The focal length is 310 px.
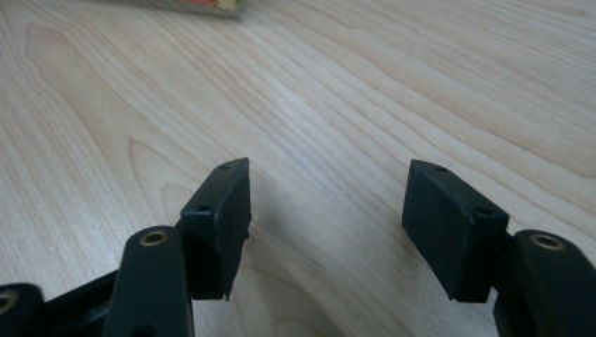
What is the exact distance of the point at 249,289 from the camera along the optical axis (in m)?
0.102

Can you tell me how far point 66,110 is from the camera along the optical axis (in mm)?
148

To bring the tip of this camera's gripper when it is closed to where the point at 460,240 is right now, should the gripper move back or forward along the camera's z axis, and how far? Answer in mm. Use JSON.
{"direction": "back", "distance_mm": 45}

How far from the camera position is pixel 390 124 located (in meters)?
0.135

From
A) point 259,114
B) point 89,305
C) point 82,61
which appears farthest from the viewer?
point 82,61

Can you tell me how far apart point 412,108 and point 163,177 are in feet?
0.370

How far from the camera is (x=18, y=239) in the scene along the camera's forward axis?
114 mm

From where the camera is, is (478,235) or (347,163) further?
(347,163)

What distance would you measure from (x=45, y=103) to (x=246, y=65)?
4.00 inches

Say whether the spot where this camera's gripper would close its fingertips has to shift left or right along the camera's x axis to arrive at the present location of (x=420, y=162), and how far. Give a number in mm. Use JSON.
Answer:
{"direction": "right", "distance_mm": 27}

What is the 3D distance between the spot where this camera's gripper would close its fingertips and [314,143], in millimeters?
25

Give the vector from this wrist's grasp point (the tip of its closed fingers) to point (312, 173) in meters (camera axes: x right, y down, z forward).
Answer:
(-0.003, -0.004, 0.011)

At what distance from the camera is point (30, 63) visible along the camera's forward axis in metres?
0.168

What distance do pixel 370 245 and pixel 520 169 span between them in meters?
0.070

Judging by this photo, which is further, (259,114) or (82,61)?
(82,61)

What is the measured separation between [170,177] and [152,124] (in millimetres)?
32

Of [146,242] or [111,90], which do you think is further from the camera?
[111,90]

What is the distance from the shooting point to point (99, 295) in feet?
0.200

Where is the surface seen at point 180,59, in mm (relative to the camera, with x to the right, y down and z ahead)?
(-63, -59, 165)

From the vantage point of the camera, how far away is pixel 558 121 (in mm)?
132

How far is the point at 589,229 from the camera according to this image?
0.351 ft

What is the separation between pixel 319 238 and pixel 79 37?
0.185m

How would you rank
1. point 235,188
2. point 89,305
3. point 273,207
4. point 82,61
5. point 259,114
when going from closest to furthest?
point 89,305 → point 235,188 → point 273,207 → point 259,114 → point 82,61

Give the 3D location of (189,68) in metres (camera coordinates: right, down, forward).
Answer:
(-0.057, -0.053, 0.161)

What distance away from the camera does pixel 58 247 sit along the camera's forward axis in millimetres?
112

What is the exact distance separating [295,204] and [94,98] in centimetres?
11.7

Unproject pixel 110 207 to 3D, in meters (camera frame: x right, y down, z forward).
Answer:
(-0.074, 0.015, 0.120)
